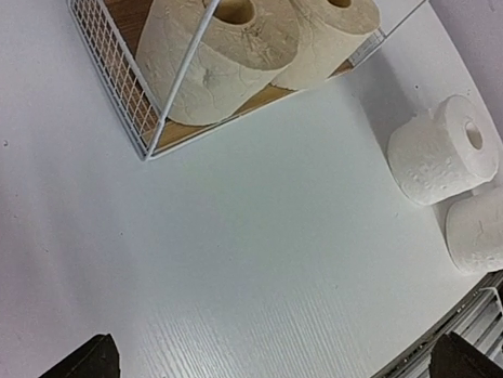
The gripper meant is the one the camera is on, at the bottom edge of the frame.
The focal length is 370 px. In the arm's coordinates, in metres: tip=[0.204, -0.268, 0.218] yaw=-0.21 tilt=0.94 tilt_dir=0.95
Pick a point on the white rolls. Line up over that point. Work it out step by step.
White rolls: pixel (444, 147)
Where the gripper would land: (146, 325)
Error right in the picture ~ 0.273 m
Error up in the picture ~ 0.182 m
Picture right, in the arm's axes = (cos(yaw), sin(yaw)) = (cos(-0.21), sin(-0.21)) = (0.978, -0.208)
Picture up, in the arm's axes = (-sin(yaw), cos(yaw)) = (0.208, 0.978)
Move = error right * picture right + error up * picture up = 0.273 * (0.978, -0.208) + 0.182 * (0.208, 0.978) = (0.305, 0.121) m
Goal = tip + move = (0.204, -0.268) + (0.305, 0.121) = (0.509, -0.147) m
Distance to move = sqrt(0.305**2 + 0.121**2) = 0.328 m
Lined up before the move (within 0.02 m)? 0.328 >= 0.02, so no
